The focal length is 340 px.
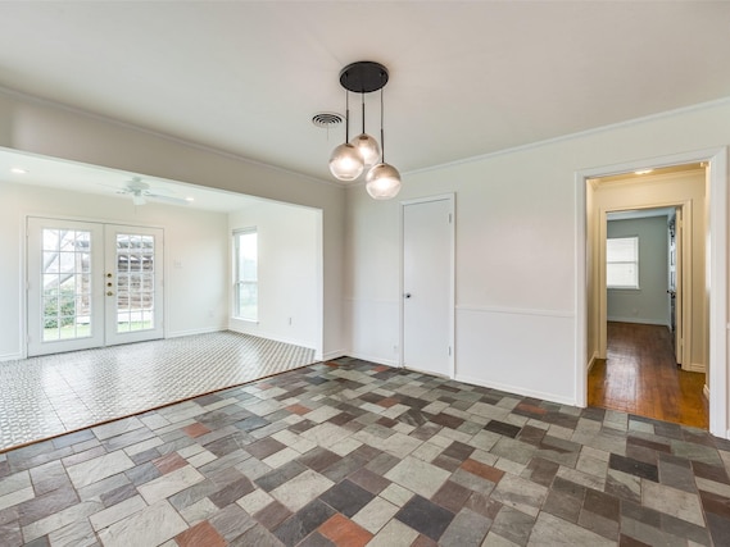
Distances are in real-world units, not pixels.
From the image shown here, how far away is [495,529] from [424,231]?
3.11 meters

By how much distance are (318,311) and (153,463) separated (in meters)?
2.79

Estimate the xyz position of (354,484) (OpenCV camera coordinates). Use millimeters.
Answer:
(-68, 1269, 2045)

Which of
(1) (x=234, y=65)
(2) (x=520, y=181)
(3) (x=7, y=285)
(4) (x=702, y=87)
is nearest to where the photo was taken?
(1) (x=234, y=65)

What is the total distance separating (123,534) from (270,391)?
1.94m

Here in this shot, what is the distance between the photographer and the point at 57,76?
2.12m

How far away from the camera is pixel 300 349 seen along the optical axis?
5528 millimetres

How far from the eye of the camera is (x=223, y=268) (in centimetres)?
719

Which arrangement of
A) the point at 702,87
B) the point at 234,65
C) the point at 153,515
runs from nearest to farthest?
the point at 153,515, the point at 234,65, the point at 702,87

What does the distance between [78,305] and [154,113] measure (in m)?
4.29

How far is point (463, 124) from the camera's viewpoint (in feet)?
9.82

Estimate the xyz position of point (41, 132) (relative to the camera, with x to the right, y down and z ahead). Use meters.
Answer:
(-2.39, -1.04, 2.39)

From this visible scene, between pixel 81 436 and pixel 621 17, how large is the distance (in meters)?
4.34

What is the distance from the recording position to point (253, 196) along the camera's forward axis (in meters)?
3.90

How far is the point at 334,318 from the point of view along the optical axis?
4.90 meters

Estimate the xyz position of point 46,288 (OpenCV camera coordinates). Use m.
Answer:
(-4.86, 0.24, 4.95)

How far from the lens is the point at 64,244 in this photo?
5.14 meters

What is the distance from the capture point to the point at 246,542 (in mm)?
1592

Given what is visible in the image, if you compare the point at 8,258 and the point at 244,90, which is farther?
the point at 8,258

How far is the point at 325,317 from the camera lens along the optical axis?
478 centimetres

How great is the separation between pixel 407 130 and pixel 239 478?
296 cm

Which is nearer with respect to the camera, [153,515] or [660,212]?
[153,515]

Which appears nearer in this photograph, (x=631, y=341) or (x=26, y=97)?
(x=26, y=97)
